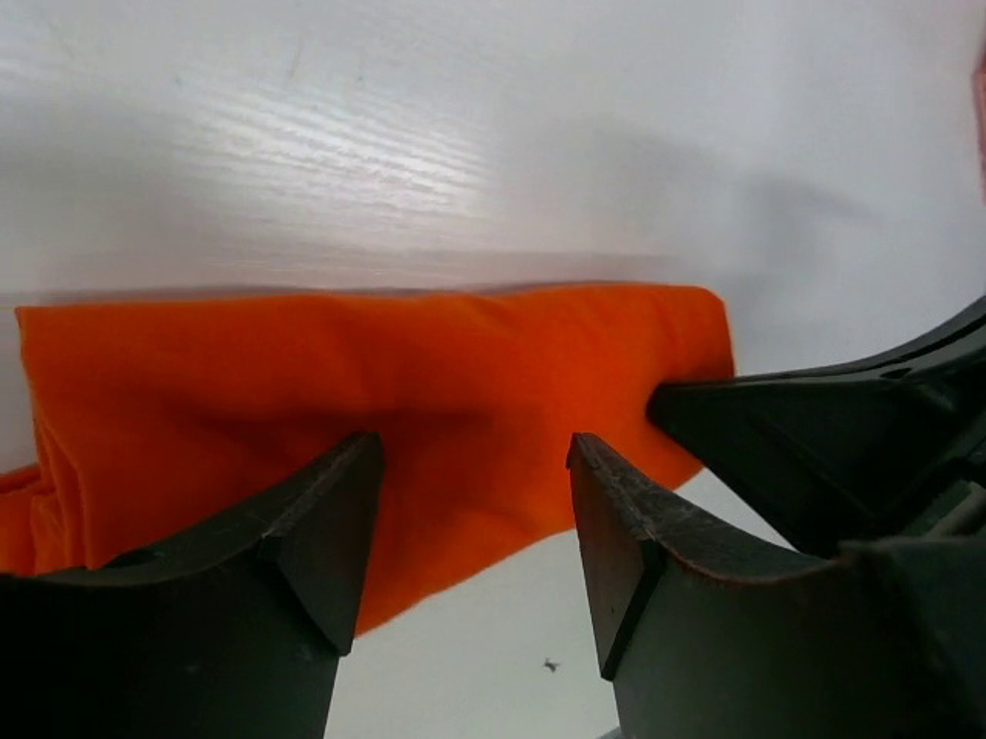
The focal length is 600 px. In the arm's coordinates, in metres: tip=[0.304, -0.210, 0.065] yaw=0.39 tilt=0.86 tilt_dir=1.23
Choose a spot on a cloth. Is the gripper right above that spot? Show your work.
Cloth: pixel (385, 385)
Going straight down, the gripper lands at: (427, 419)
Gap right in the image ≈ -0.011 m
Gap up in the image ≈ 0.011 m
Image right, in the arm's axes = (cos(yaw), sin(yaw)) = (cos(0.39), sin(0.39)) = (0.925, 0.380)
Image up, in the arm's axes = (-sin(yaw), cos(yaw)) = (-0.380, 0.925)
Move = gap right × image right + gap up × image up = -0.011 × (0.925, 0.380) + 0.011 × (-0.380, 0.925) = (-0.014, 0.006) m
New position = tip + move = (0.304, -0.210) + (-0.014, 0.006) = (0.290, -0.204) m
Distance to move = √((-0.014)² + 0.006²) = 0.015 m
Lined up (within 0.02 m)? 0.015 < 0.02, so yes
